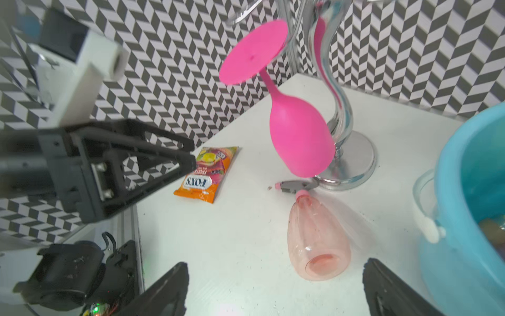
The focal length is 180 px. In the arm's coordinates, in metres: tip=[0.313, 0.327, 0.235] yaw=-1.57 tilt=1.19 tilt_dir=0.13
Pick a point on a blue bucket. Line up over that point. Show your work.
Blue bucket: at (470, 275)
Going straight down, the gripper lands at: (312, 305)
Gap right in the picture ~ 0.130 m
Gap up in the picture ~ 0.005 m
Picture right, in the arm's axes = (cos(yaw), sin(yaw)) = (cos(-1.57), sin(-1.57)) = (0.001, -1.000)
Picture up, in the arm's axes = (-sin(yaw), cos(yaw)) = (1.000, 0.001)
Move = gap right * picture right + gap up * picture up = 0.130 * (0.001, -1.000) + 0.005 * (1.000, 0.001) = (0.005, -0.130) m
Goal = tip + move = (0.313, 0.327) + (0.005, -0.130) = (0.318, 0.197) m
Length of the move = sqrt(0.005**2 + (-0.130)**2) = 0.130 m
Lined up already (within 0.02 m)? 0.130 >= 0.02, so no
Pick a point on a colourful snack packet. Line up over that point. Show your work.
Colourful snack packet: at (200, 183)
Going straight down, the gripper lands at: (312, 305)
Gap right in the picture ~ -0.237 m
Gap up in the picture ~ 0.229 m
Picture right, in the arm's axes = (cos(yaw), sin(yaw)) = (cos(-1.57), sin(-1.57)) = (0.001, -1.000)
Picture up, in the arm's axes = (-sin(yaw), cos(yaw)) = (1.000, 0.001)
Move = gap right * picture right + gap up * picture up = -0.237 * (0.001, -1.000) + 0.229 * (1.000, 0.001) = (0.229, 0.237) m
Goal = tip + move = (0.313, 0.327) + (0.229, 0.237) = (0.542, 0.564) m
Length of the move = sqrt(0.229**2 + 0.237**2) = 0.330 m
Lined up already (within 0.02 m)? 0.330 >= 0.02, so no
